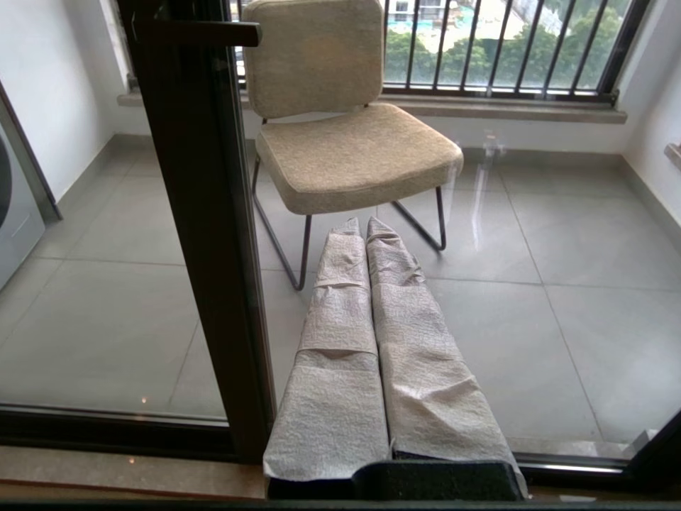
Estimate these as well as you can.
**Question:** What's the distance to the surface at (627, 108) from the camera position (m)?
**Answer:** 2.02m.

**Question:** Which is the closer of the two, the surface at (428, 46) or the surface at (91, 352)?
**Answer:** The surface at (91, 352).

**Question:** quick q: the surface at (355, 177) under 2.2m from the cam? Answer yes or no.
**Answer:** Yes.

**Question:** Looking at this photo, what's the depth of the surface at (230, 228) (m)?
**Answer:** 0.59m.

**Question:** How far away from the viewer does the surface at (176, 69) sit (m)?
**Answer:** 0.45m.

